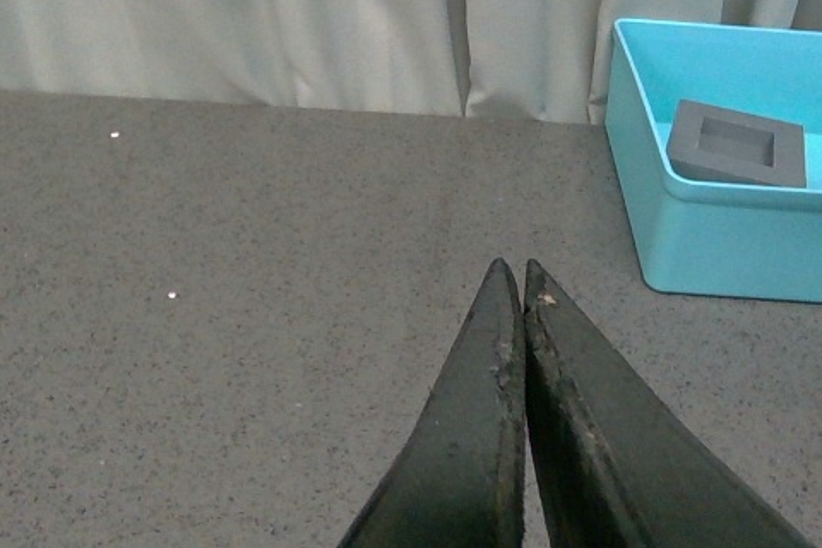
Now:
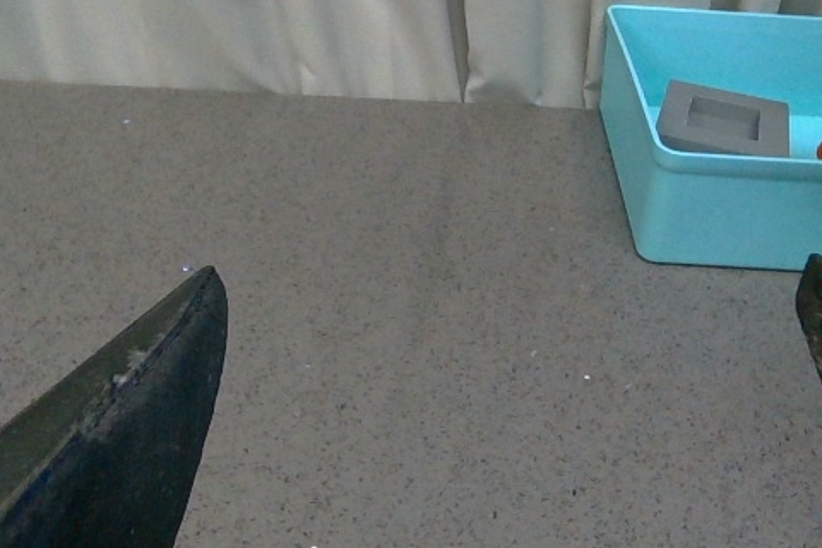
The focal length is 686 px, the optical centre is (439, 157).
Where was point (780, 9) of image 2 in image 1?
[793, 25]
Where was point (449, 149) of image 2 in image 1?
[449, 167]
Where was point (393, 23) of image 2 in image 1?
[391, 34]
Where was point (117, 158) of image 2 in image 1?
[103, 174]
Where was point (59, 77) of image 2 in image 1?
[46, 86]
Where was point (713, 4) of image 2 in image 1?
[724, 19]
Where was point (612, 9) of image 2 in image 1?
[619, 22]
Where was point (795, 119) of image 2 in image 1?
[811, 141]
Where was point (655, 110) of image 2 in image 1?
[664, 130]
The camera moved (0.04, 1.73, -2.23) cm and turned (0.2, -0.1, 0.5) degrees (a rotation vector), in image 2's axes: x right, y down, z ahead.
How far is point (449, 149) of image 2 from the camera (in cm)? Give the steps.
Same point in image 1: (449, 167)
Lens distortion: small
Corrected for the turn = (449, 167) rotated by (-0.2, 0.1, -0.5) degrees = (450, 169)
Parallax in y = 169 - 149 = 20 px
Pixels from centre = 169 - 157 = 12 px
Depth = (focal length * move down - pixels from centre * move ahead) / parallax = (686 * 1.73 - 12 * (-2.23)) / 20 = (1186.78 - (-26.76)) / 20 = 1213.54 / 20 = 60.7 cm
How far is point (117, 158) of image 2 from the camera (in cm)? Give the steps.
Same point in image 1: (103, 174)
Lens distortion: small
Corrected for the turn = (103, 174) rotated by (-0.2, 0.1, -0.5) degrees = (105, 179)
Parallax in y = 179 - 158 = 21 px
Pixels from centre = 179 - 157 = 22 px
Depth = (focal length * move down - pixels from centre * move ahead) / parallax = (686 * 1.73 - 22 * (-2.23)) / 21 = (1186.78 - (-49.06)) / 21 = 1235.84 / 21 = 58.8 cm
